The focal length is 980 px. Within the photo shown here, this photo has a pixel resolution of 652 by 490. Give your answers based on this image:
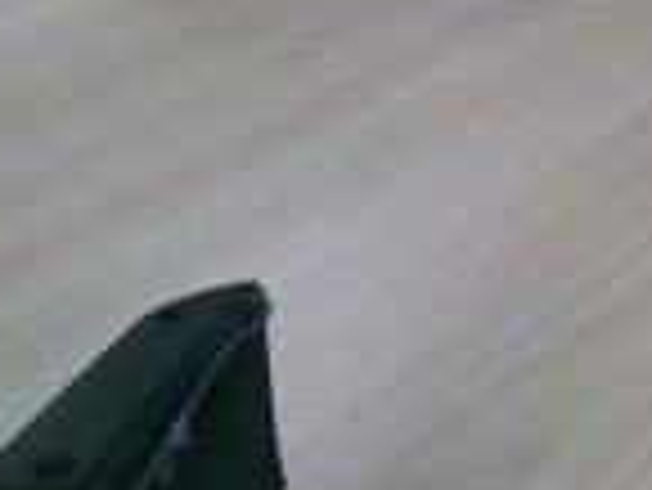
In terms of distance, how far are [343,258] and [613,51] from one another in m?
0.081

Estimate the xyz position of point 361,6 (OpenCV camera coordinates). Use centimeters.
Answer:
(0.8, -4.8, 20.1)

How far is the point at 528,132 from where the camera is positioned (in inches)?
7.48

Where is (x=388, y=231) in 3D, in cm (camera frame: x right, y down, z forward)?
(1.2, -0.2, 17.5)

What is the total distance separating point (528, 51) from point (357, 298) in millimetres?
70

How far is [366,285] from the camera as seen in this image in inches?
6.64

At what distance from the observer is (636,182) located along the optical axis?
18.8 centimetres

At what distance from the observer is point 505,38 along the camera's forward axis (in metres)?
0.202

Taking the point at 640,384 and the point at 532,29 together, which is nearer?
the point at 640,384

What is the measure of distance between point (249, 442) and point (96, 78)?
4.15 inches

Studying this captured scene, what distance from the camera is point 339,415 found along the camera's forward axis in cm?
15.6

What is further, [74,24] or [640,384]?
[74,24]

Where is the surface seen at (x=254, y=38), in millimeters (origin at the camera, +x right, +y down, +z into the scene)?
(-13, -39, 192)

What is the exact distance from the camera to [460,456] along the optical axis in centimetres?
15.5

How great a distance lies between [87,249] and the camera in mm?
166

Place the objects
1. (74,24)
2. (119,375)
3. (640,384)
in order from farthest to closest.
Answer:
(74,24)
(640,384)
(119,375)

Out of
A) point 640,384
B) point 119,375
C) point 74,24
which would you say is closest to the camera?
point 119,375

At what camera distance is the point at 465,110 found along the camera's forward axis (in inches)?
7.52

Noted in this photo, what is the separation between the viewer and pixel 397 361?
16.2 cm

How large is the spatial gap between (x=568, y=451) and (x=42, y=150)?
0.329 ft

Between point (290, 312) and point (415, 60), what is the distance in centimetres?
6.1

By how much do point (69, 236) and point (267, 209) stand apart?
32 mm
